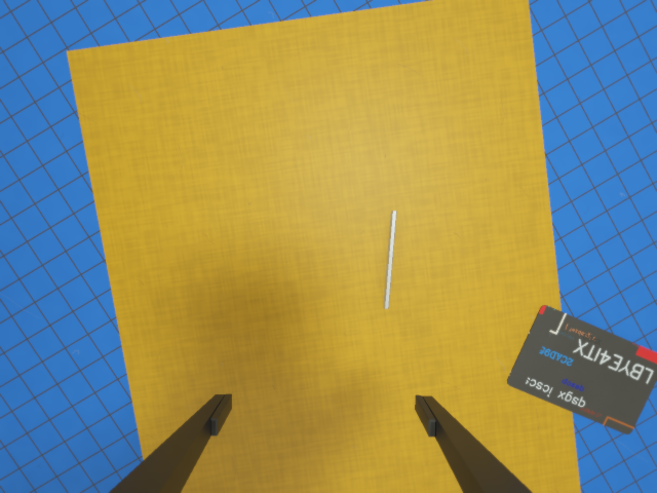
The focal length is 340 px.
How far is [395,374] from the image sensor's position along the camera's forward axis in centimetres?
20.5

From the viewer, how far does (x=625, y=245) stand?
204mm

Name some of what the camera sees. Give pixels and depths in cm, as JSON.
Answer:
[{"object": "card", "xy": [585, 370], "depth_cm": 20.6}]

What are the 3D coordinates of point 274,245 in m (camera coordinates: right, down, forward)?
(-0.032, 0.000, 0.199)

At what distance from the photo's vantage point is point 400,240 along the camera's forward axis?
0.20m

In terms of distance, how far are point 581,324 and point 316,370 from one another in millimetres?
163

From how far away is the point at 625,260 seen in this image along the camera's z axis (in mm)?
204

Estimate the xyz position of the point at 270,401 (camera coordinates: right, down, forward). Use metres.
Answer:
(-0.035, 0.093, 0.204)

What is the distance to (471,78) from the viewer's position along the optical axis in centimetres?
19.6

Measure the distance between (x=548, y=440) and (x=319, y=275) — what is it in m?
0.17

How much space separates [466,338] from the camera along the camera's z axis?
204 millimetres

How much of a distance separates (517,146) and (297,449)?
22.5 centimetres

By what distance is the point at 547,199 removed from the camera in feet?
0.66

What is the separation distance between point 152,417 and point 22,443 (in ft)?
0.26

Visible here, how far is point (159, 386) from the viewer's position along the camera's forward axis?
0.20 m
